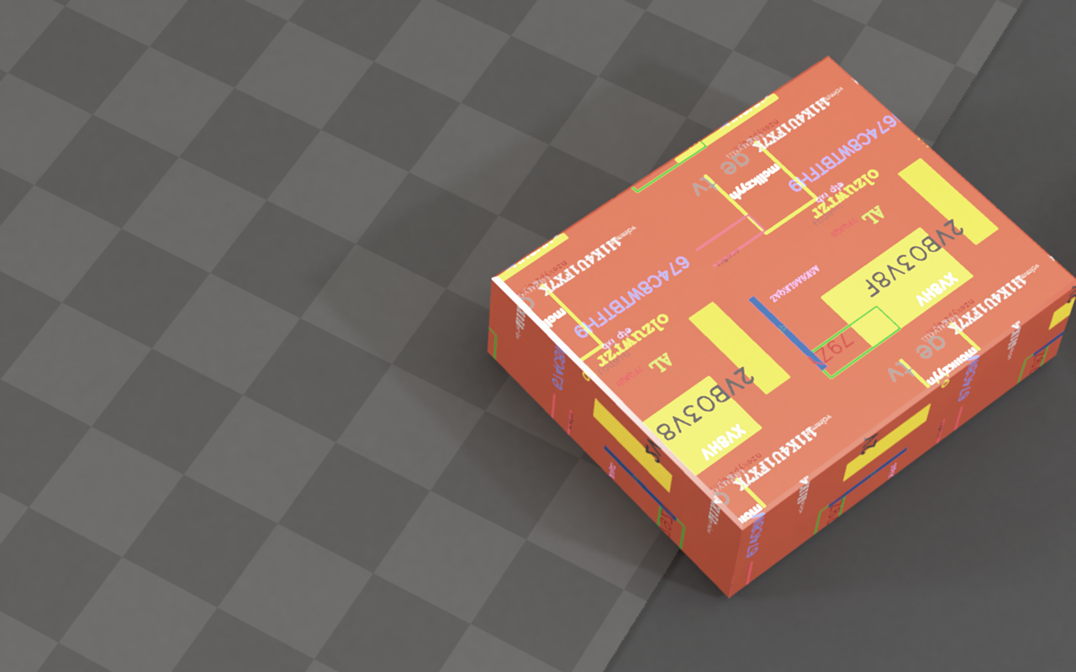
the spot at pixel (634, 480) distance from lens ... 59.8 cm
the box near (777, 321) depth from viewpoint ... 59.7 cm
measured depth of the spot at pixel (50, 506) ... 59.8 cm
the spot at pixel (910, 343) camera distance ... 59.5 cm
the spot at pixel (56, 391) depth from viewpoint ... 61.2 cm
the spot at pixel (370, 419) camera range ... 61.2 cm
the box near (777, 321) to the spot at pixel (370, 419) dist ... 8.3 cm
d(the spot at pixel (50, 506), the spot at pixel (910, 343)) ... 16.8 cm
